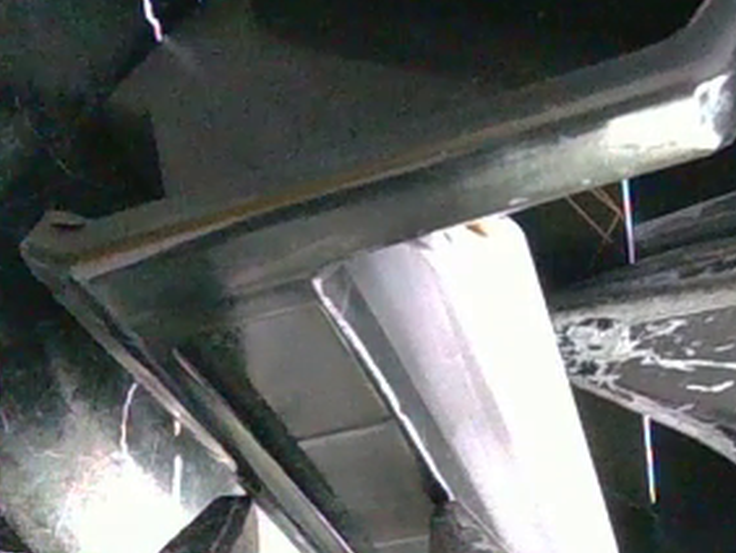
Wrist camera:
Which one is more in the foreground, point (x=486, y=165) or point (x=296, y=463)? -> Looking at point (x=486, y=165) and point (x=296, y=463), the camera sits closer to point (x=486, y=165).
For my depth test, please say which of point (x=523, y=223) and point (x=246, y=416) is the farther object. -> Of point (x=523, y=223) and point (x=246, y=416), the more distant from the viewpoint is point (x=523, y=223).
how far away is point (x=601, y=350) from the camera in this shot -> From where the picture was taken, point (x=601, y=350) is about 138 millimeters away.
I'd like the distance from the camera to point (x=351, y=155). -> From where the picture was taken, point (x=351, y=155) is about 95 millimeters away.
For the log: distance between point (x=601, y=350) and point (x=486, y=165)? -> Straight-line distance, point (x=601, y=350) to point (x=486, y=165): 55 millimeters.
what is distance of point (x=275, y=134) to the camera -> From the look of it, point (x=275, y=134) is 113 millimeters from the camera.
